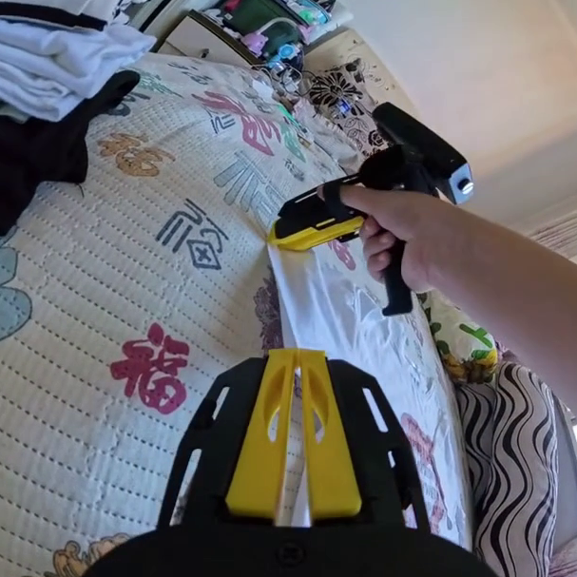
> camera to the spot at (278, 249) distance pls
Answer in a sentence.
I'd say 33.3 cm.
> Pick the farther one: the spot at (162, 432) or the spot at (168, 332). Tell me briefly.
Probably the spot at (168, 332).
> What's the depth of the spot at (156, 154) in this frame? Tell me briefly.
Roughly 24.7 cm.
> Okay, how far behind the spot at (215, 500) does the spot at (483, 395) sit? Tell me briefly.
Close to 101.0 cm.
